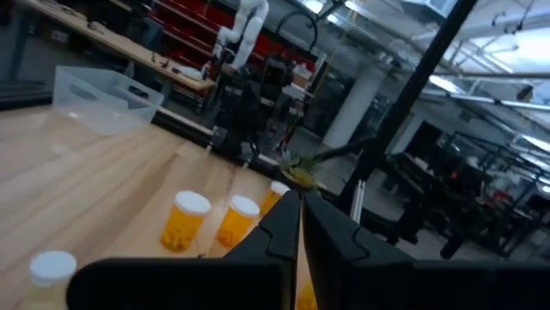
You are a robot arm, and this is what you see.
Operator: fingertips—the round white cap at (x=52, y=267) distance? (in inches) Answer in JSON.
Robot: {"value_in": 7.9}
